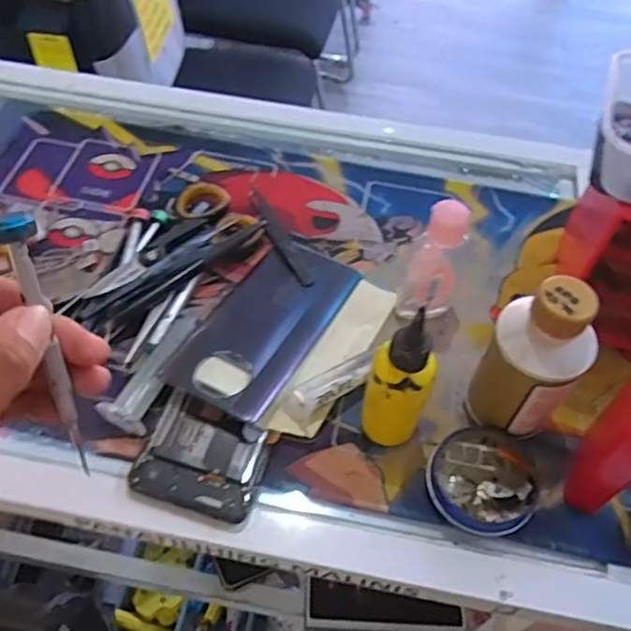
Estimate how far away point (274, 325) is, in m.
0.438
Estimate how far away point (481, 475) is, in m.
0.374
